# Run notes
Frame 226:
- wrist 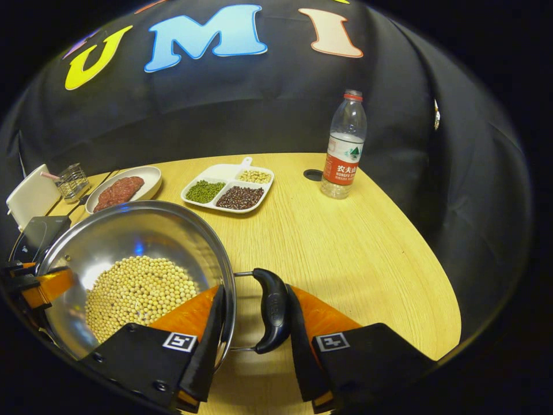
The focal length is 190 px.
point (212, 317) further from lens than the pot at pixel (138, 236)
No
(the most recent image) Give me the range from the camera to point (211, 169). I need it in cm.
39.8
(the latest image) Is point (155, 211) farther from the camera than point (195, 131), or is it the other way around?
point (195, 131)
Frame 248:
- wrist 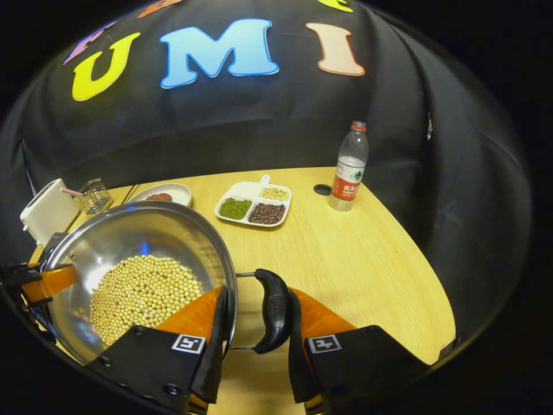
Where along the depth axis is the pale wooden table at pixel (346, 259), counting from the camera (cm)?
30.3
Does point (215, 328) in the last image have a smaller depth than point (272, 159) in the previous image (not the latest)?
Yes
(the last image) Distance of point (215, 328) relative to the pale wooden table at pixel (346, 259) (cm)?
27.9
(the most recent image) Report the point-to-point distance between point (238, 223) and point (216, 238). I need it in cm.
22.6
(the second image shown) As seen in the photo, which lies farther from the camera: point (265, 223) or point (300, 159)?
point (300, 159)
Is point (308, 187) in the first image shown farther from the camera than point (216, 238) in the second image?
Yes
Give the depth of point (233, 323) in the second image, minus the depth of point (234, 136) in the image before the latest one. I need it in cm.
-39.3
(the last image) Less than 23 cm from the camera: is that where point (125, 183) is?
No
